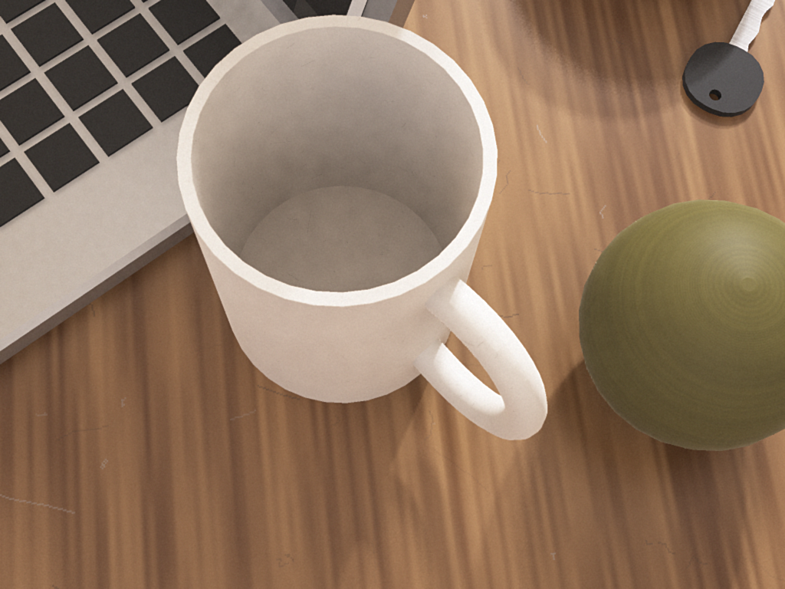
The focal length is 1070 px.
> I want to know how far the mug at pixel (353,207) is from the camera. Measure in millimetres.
325
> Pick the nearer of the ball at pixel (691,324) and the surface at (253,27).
ball at pixel (691,324)
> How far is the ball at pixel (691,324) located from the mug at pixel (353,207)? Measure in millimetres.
114
